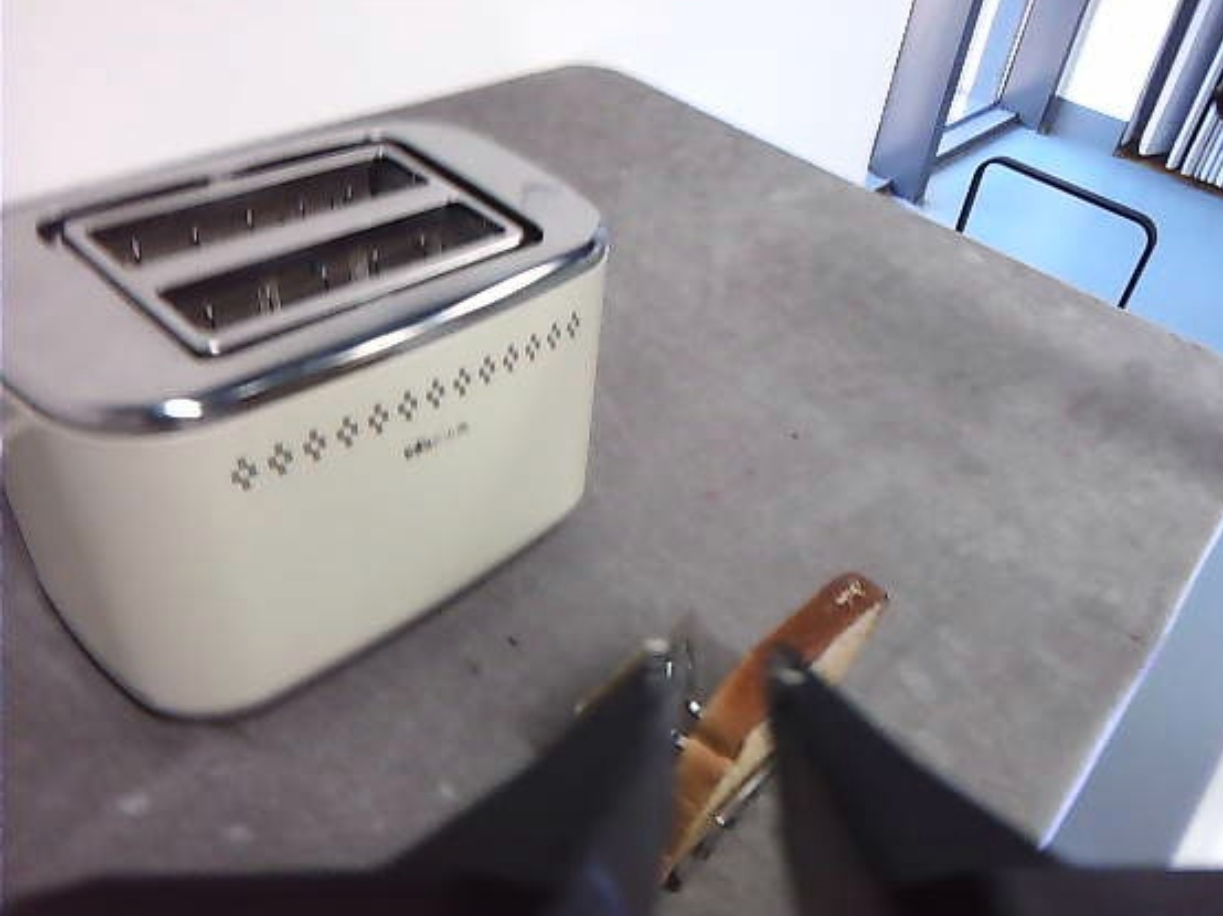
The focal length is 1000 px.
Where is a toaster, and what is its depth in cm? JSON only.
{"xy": [301, 358], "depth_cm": 35.4}
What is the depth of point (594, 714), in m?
0.109
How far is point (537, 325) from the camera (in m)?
0.436
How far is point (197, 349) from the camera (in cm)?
34.8
